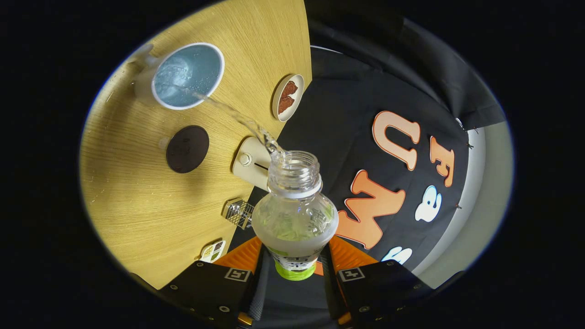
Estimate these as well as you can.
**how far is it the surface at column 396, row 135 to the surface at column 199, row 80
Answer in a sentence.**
That's roughly 81 cm.

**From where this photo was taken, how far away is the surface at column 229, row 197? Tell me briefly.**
46 cm or so.

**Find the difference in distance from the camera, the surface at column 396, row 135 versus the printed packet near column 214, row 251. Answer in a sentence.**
I'd say 20 cm.

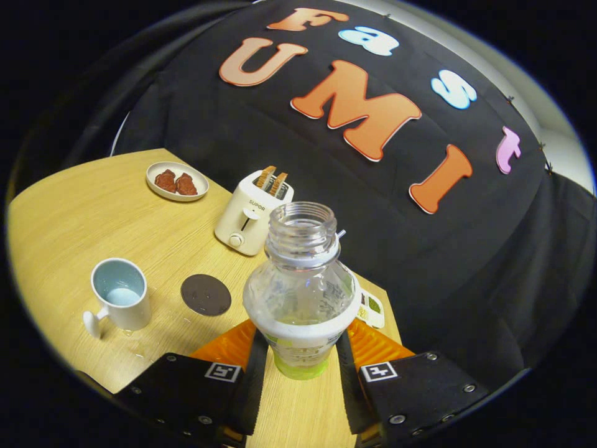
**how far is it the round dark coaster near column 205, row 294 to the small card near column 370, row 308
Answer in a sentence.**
That's roughly 45 cm.

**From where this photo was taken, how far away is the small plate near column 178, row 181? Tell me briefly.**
54 cm or so.

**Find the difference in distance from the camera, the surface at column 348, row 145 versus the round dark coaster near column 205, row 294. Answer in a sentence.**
I'd say 25 cm.

